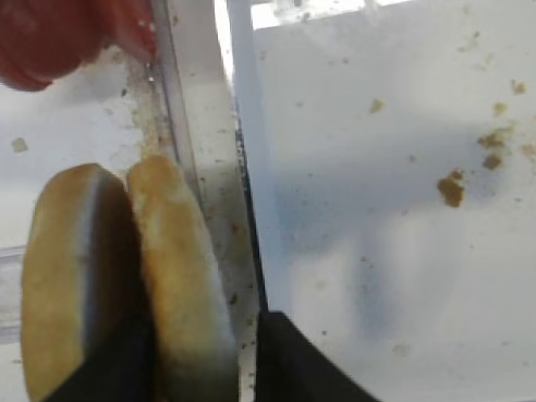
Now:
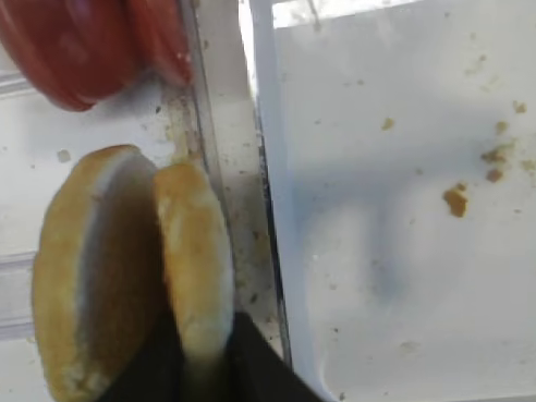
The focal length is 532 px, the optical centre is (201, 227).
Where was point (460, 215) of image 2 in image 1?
[456, 205]
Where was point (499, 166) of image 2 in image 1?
[497, 151]
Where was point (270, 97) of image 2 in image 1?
[247, 77]
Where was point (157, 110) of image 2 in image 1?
[122, 93]
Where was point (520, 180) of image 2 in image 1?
[520, 166]
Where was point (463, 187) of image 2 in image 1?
[459, 176]
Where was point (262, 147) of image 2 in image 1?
[238, 131]
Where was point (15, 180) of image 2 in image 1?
out of view
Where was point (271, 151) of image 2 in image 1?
[250, 138]
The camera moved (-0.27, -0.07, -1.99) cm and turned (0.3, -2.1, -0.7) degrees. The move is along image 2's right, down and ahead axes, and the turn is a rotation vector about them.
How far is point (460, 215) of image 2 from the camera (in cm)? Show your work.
Same point in image 1: (456, 205)
Lens distortion: small
Corrected for the turn = (456, 205) rotated by (-0.3, 2.1, 0.7) degrees = (481, 211)
Shift in x = 481 − 460 = 21 px
Pixels from centre = 481 − 201 = 280 px
Depth = (focal length × move right − pixels from centre × move ahead) / shift = (532 × (-0.27) − 280 × (-1.99)) / 21 = (-143.64 − (-557.2)) / 21 = 413.56 / 21 = 19.7 cm
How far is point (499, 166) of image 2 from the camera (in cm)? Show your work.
Same point in image 1: (497, 151)
Lens distortion: small
Corrected for the turn = (497, 151) rotated by (-0.3, 2.1, 0.7) degrees = (524, 156)
Shift in x = 524 − 499 = 25 px
Pixels from centre = 524 − 201 = 323 px
Depth = (focal length × move right − pixels from centre × move ahead) / shift = (532 × (-0.27) − 323 × (-1.99)) / 25 = (-143.64 − (-642.77)) / 25 = 499.13 / 25 = 20.0 cm
